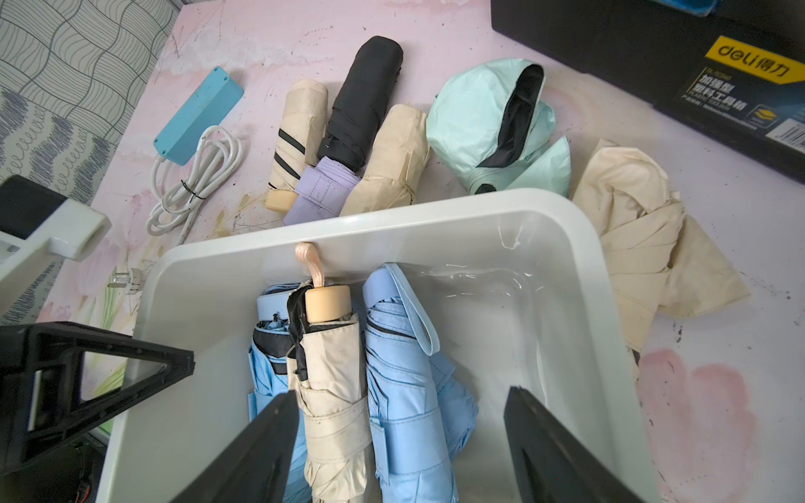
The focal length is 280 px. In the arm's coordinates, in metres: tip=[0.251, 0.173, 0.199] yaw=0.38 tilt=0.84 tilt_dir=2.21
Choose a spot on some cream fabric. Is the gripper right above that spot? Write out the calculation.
Cream fabric: at (401, 151)
Going straight down, the gripper lands at: (451, 375)
Offset right in the image ~ -0.034 m
Offset up in the image ~ 0.191 m
Image right, in the arm's axes = (cos(yaw), sin(yaw)) = (cos(0.38), sin(0.38)) = (0.929, 0.371)
Image up, in the arm's axes = (-sin(yaw), cos(yaw)) = (-0.371, 0.929)
Move = offset right * image right + offset up * image up = -0.034 * (0.929, 0.371) + 0.191 * (-0.371, 0.929) = (-0.102, 0.165) m
Target = tip + move = (0.251, 0.173) + (-0.102, 0.165) = (0.149, 0.338) m
Length of the move = sqrt((-0.102)**2 + 0.165**2) = 0.194 m
Lined up (within 0.02 m)? 0.194 >= 0.02, so no
